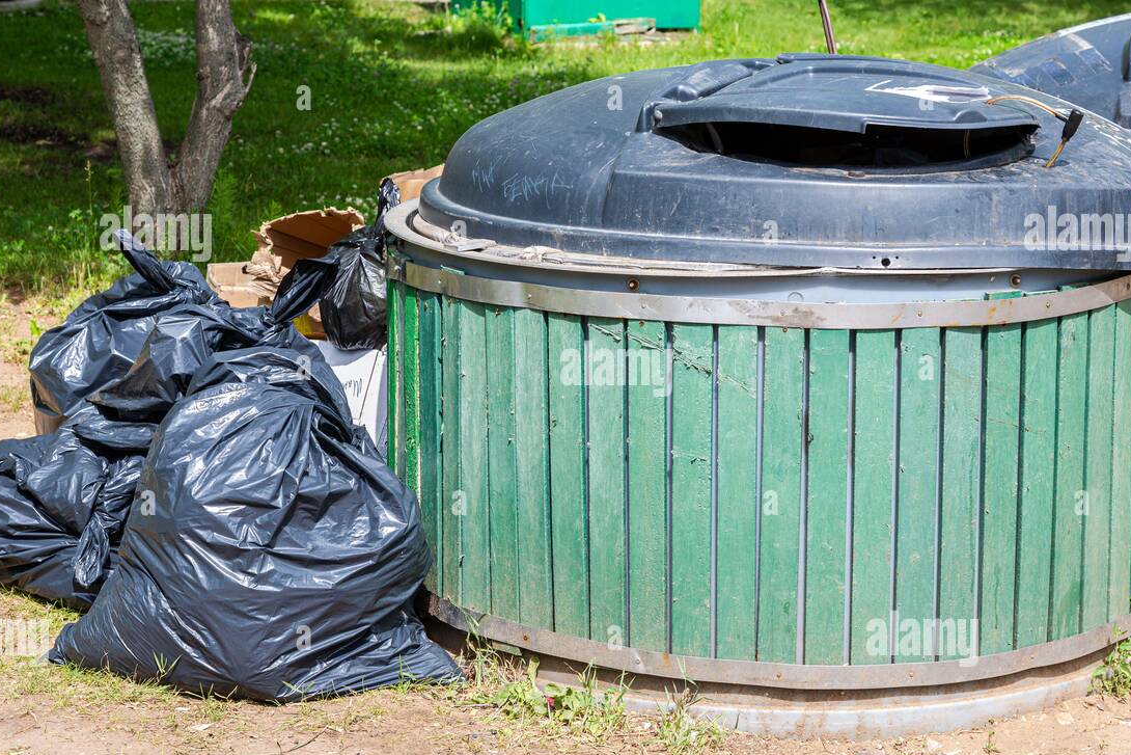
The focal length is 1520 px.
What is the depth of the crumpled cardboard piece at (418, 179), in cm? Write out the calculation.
Edges: (393, 181), (443, 166)
Physical span ≈ 18.2 cm
Span in pixels = √((443 - 393)² + (181 - 166)²) = 52 px
Distance = focal length · physical span / span in pixels = 1520 · 18.2 / 52 = 532.0 cm
